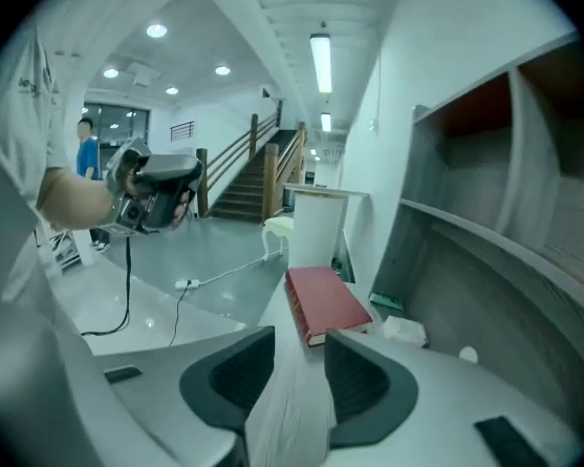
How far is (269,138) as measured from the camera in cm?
445.7

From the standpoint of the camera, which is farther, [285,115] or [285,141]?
[285,115]

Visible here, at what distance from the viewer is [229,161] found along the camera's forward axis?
310.7cm

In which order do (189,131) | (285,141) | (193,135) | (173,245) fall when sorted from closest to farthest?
1. (173,245)
2. (193,135)
3. (285,141)
4. (189,131)

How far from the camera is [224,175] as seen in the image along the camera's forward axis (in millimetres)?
3102

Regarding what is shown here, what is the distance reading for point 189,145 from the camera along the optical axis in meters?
5.662

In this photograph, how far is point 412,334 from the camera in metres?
0.289

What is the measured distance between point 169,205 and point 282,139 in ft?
15.927

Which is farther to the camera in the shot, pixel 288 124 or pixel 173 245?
pixel 288 124

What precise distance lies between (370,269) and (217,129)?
11.125ft

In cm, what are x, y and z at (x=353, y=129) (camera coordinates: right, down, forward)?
(108.3, -187.7, 245.3)

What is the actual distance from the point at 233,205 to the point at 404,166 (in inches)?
108.01

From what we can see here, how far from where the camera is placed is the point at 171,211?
19.3cm

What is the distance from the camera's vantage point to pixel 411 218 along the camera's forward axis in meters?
0.372

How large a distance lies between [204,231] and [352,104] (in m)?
3.385

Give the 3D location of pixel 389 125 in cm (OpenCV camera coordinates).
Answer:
(59.4, -68.2, 78.2)

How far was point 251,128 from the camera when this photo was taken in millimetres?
3566

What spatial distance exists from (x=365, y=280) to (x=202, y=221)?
2608mm

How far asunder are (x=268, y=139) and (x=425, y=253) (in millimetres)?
5122

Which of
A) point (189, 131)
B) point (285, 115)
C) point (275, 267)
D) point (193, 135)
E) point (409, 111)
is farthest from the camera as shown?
point (189, 131)

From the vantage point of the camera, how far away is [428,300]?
31.3 centimetres

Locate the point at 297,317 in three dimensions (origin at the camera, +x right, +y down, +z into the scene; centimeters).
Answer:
(1.2, 21.6, 37.5)

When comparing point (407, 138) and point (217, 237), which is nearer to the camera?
point (407, 138)
